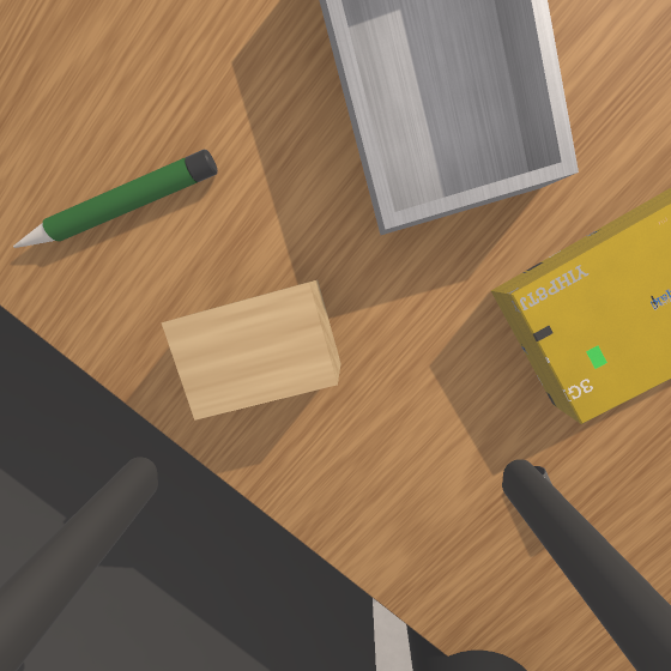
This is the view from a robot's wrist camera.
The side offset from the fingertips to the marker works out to 4.8 inches left.
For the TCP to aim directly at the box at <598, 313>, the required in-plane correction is 5.6 inches right and 1.4 inches up.
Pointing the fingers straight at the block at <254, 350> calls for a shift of 1.6 inches left and 0.7 inches up.
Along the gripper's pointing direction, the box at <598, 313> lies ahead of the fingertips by 4.0 inches.
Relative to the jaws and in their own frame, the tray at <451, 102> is 2.7 inches right, 6.0 inches up and 5.4 inches forward.
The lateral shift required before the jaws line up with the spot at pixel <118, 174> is 5.2 inches left.
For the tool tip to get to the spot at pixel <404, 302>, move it 1.8 inches right, 1.5 inches up and 5.5 inches forward.
